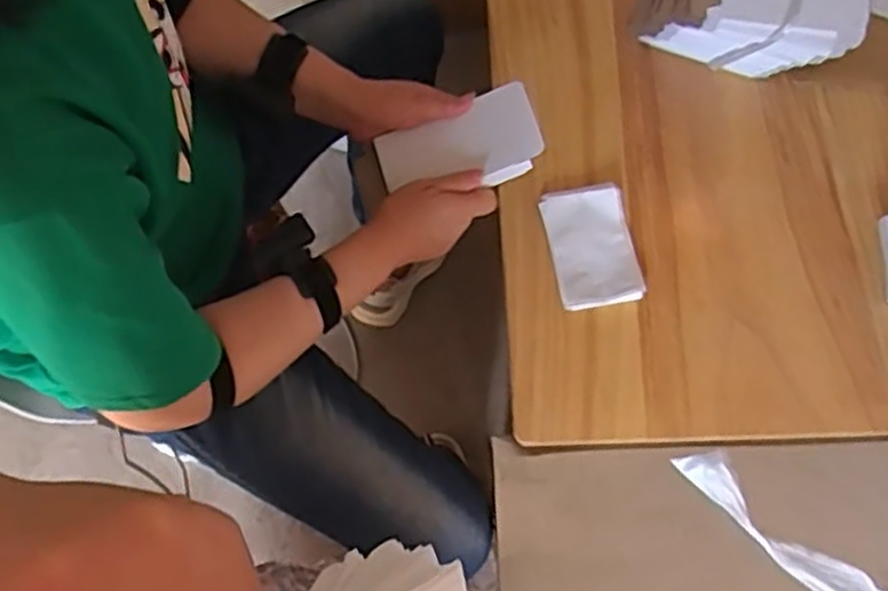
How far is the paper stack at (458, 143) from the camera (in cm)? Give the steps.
Opposite edges: (385, 184), (537, 120)
Real span ≈ 15.8 cm
Span in pixels = √((537 - 385)² + (184 - 120)²) = 165 px
Focal length ≈ 810 px
Depth = focal length × real span / span in pixels = 810 × 15.8 / 165 = 77.6 cm
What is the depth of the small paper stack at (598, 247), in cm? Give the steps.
Opposite edges: (578, 188), (606, 306)
Real span ≈ 12.8 cm
Span in pixels = √((606 - 578)² + (306 - 188)²) = 121 px
Depth = focal length × real span / span in pixels = 810 × 12.8 / 121 = 85.7 cm
